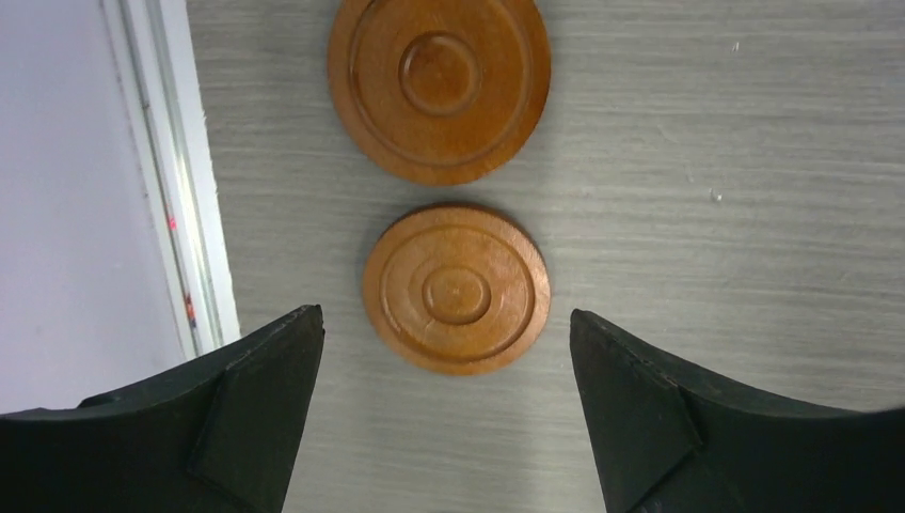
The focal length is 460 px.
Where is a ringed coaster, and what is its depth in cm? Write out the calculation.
Location: (438, 63)
Endpoints: (332, 92), (546, 92)
Size in pixels = 546 - 332 = 214 px
Physical size ≈ 10.7 cm
Distance = focal length · physical size / size in pixels = 460 · 10.7 / 214 = 23.0 cm
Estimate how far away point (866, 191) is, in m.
0.233
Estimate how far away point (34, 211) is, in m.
0.240
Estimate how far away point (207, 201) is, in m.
0.273
